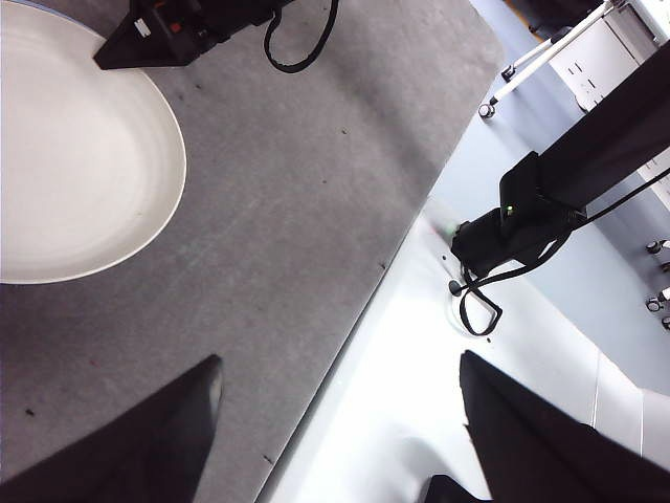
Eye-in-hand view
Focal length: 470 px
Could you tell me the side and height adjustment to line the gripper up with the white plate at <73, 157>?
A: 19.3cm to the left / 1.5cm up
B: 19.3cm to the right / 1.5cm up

A

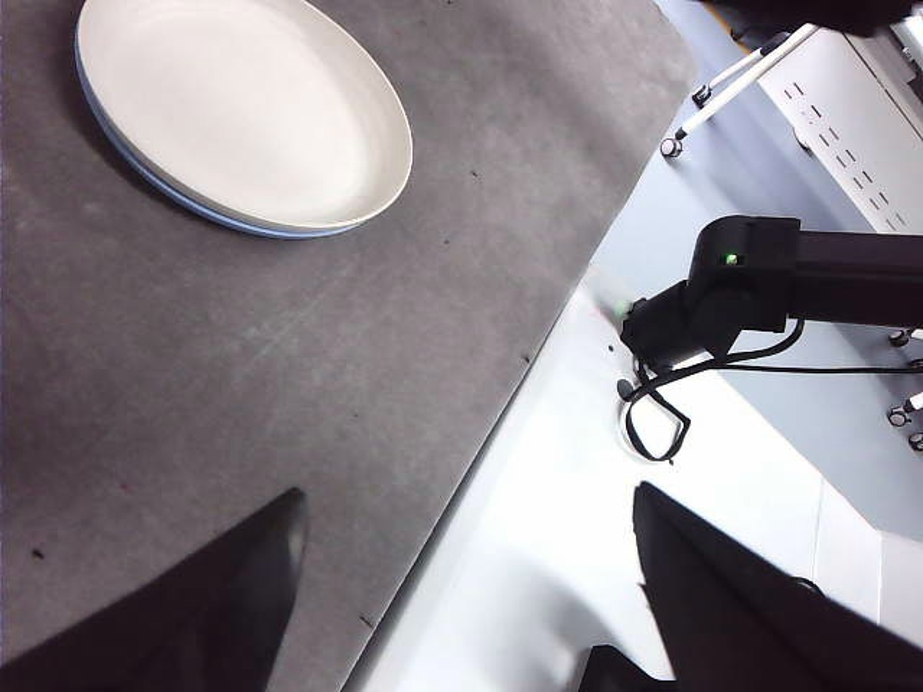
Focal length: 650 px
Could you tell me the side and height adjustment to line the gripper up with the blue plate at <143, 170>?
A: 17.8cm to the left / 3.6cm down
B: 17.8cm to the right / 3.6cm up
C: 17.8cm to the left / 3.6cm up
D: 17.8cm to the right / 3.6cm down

C

